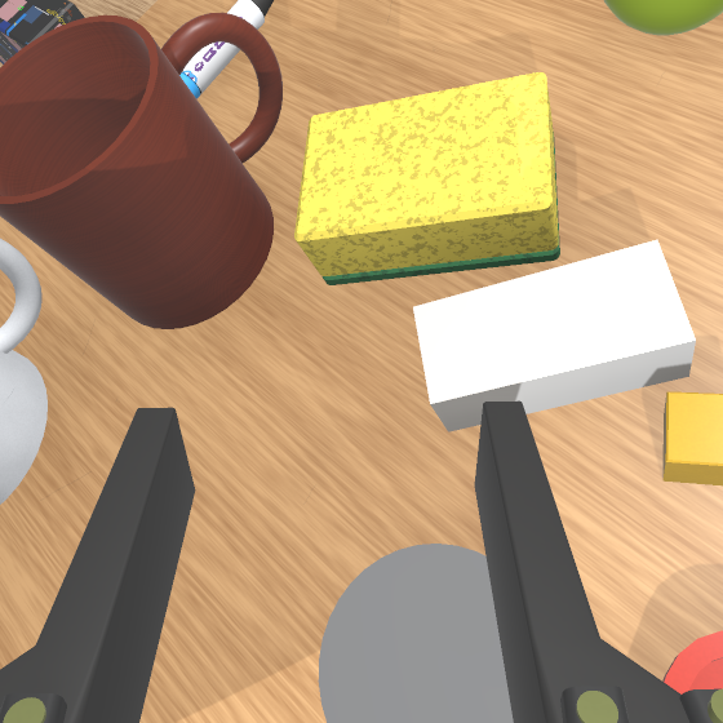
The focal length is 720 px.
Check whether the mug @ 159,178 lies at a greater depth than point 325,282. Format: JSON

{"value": false}

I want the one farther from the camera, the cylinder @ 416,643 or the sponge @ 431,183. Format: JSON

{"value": "sponge"}

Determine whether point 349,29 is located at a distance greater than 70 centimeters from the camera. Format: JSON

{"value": false}

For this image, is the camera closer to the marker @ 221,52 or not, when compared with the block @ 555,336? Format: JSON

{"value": false}

